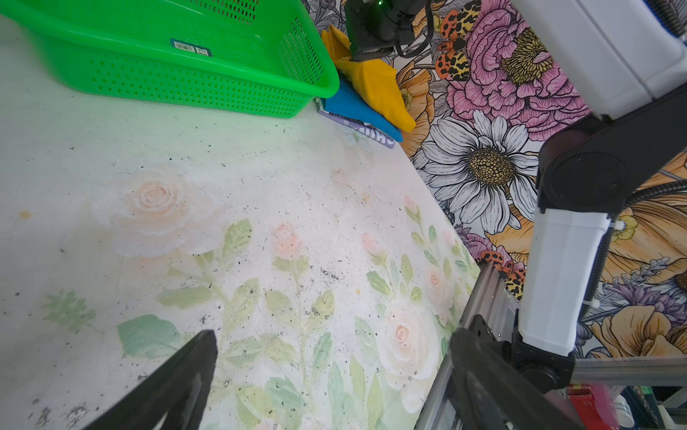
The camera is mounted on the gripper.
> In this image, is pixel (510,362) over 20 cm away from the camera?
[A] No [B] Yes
[B] Yes
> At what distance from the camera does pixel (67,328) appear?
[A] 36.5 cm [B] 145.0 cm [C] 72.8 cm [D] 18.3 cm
[D] 18.3 cm
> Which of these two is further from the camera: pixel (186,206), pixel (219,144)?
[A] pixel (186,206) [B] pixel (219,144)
[B] pixel (219,144)
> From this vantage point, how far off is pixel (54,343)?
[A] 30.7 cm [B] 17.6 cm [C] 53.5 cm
[B] 17.6 cm
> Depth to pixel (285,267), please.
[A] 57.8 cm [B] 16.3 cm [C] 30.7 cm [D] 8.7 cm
[C] 30.7 cm
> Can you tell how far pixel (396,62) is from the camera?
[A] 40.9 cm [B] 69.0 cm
[B] 69.0 cm
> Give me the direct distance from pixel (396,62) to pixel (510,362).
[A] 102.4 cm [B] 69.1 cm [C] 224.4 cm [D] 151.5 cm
[B] 69.1 cm
